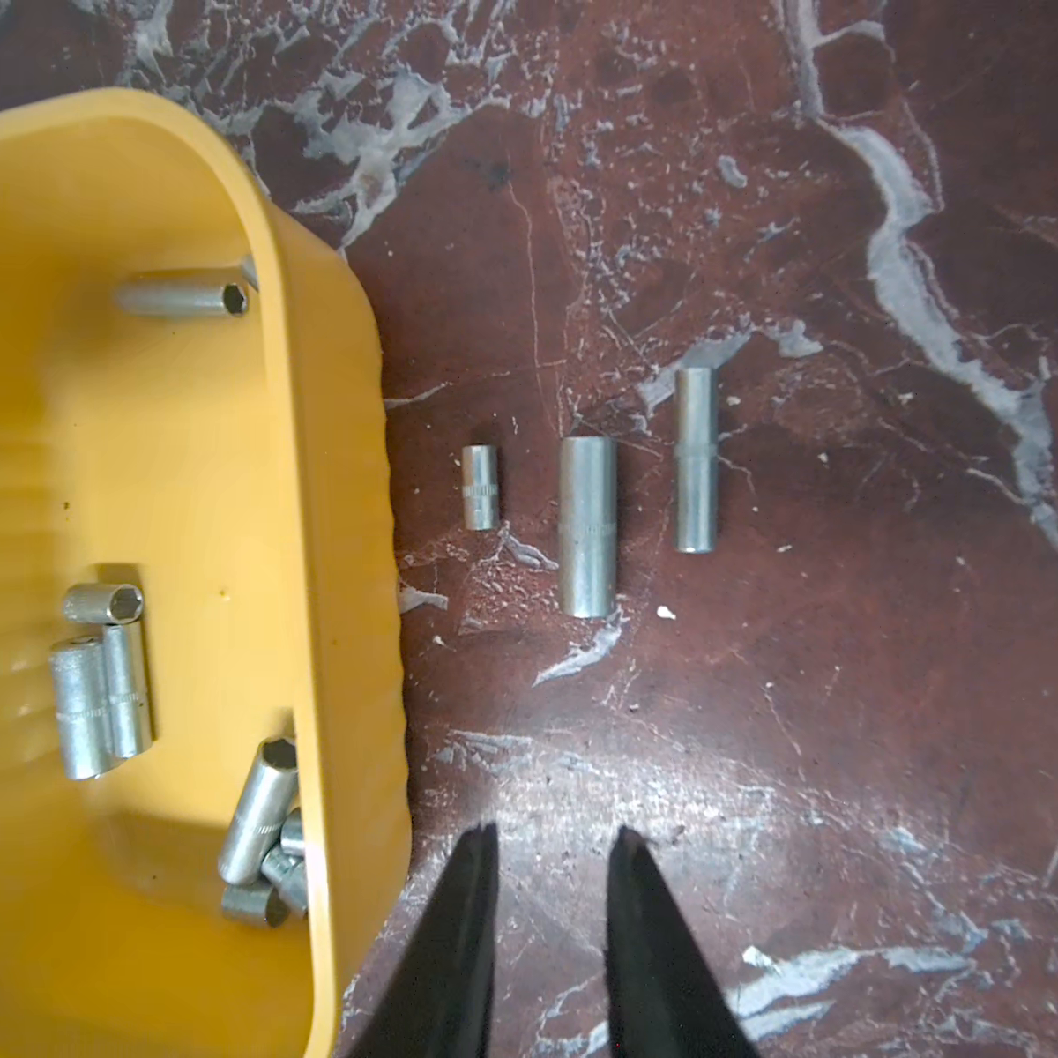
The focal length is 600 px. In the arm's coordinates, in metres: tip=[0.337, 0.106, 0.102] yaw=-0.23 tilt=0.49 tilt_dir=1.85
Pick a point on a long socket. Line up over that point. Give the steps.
Long socket: pixel (586, 453)
Where the gripper would land: (624, 686)
Error right in the image ≈ -0.009 m
Error up in the image ≈ 0.066 m
Image right, in the arm's axes = (cos(yaw), sin(yaw)) = (cos(-0.23), sin(-0.23)) = (0.974, -0.228)
Image up, in the arm's axes = (-sin(yaw), cos(yaw)) = (0.228, 0.974)
Move = error right * image right + error up * image up = -0.009 * (0.974, -0.228) + 0.066 * (0.228, 0.974) = (0.006, 0.066) m
Goal = tip + move = (0.337, 0.106) + (0.006, 0.066) = (0.343, 0.172) m
Distance to move = sqrt(0.006^2 + 0.066^2) = 0.066 m
Lined up already (within 0.02 m)? 0.066 >= 0.02, so no
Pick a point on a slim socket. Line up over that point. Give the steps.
Slim socket: pixel (269, 791)
Where the gripper would land: (624, 686)
Error right in the image ≈ -0.117 m
Error up in the image ≈ -0.039 m
Image right, in the arm's axes = (cos(yaw), sin(yaw)) = (cos(-0.23), sin(-0.23)) = (0.974, -0.228)
Image up, in the arm's axes = (-sin(yaw), cos(yaw)) = (0.228, 0.974)
Move = error right * image right + error up * image up = -0.117 * (0.974, -0.228) + (-0.039) * (0.228, 0.974) = (-0.123, -0.011) m
Goal = tip + move = (0.337, 0.106) + (-0.123, -0.011) = (0.214, 0.095) m
Distance to move = sqrt((-0.123)^2 + (-0.011)^2) = 0.123 m
Lined up already (within 0.02 m)? 0.123 >= 0.02, so no
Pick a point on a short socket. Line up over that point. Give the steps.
Short socket: pixel (75, 659)
Where the gripper would land: (624, 686)
Error right in the image ≈ -0.200 m
Error up in the image ≈ -0.004 m
Image right, in the arm's axes = (cos(yaw), sin(yaw)) = (cos(-0.23), sin(-0.23)) = (0.974, -0.228)
Image up, in the arm's axes = (-sin(yaw), cos(yaw)) = (0.228, 0.974)
Move = error right * image right + error up * image up = -0.200 * (0.974, -0.228) + (-0.004) * (0.228, 0.974) = (-0.196, 0.042) m
Goal = tip + move = (0.337, 0.106) + (-0.196, 0.042) = (0.141, 0.148) m
Distance to move = sqrt((-0.196)^2 + 0.042^2) = 0.200 m
Lined up already (within 0.02 m)? 0.200 >= 0.02, so no
